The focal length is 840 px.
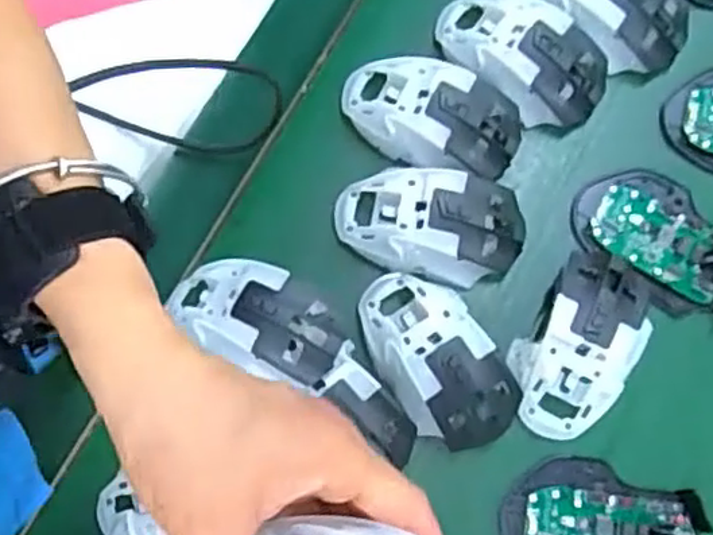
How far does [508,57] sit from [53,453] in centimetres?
37.8

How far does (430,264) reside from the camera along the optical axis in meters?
0.52

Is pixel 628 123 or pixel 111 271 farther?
pixel 628 123

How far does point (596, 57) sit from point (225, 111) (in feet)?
0.80

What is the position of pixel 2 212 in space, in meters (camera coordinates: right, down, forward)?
(-0.120, -0.019, 0.282)

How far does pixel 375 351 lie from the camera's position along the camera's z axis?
0.50 meters

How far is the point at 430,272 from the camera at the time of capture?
522 mm

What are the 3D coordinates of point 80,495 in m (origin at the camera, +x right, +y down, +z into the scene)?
(-0.165, 0.136, 0.495)

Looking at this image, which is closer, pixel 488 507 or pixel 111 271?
pixel 111 271

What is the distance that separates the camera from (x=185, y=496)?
0.853 feet

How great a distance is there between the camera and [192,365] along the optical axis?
278 mm

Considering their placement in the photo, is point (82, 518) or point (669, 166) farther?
point (669, 166)

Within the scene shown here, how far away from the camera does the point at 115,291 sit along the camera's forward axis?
0.28 meters

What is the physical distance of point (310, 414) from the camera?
0.28 m

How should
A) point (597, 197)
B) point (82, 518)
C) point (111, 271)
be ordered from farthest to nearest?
point (597, 197), point (82, 518), point (111, 271)

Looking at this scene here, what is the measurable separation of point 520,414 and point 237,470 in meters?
0.28

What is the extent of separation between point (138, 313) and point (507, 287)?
31.0 centimetres

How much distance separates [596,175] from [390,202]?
0.463 ft

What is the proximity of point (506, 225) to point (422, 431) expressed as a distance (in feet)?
0.45

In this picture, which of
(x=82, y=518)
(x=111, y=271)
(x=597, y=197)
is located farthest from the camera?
(x=597, y=197)

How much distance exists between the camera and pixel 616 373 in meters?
0.50

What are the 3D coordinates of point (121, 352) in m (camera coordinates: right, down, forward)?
(-0.077, 0.028, 0.275)

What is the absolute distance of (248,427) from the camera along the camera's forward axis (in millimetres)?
271
